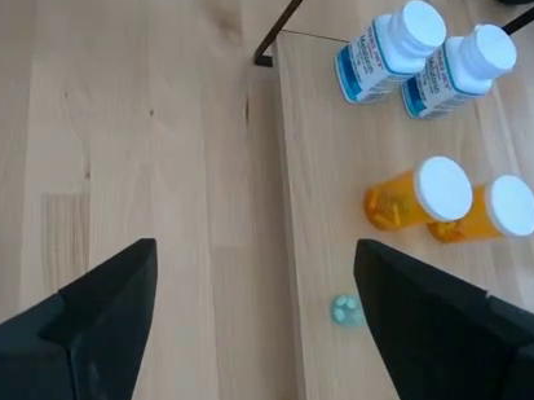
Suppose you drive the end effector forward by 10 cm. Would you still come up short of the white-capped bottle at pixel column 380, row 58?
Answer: yes
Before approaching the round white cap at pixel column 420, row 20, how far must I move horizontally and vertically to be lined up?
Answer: Depth aside, aligning with the round white cap at pixel column 420, row 20 needs a move of 13.7 cm to the right and 6.1 cm up.
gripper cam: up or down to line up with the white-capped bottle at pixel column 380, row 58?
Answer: In the gripper's camera frame, the direction toward the white-capped bottle at pixel column 380, row 58 is up.
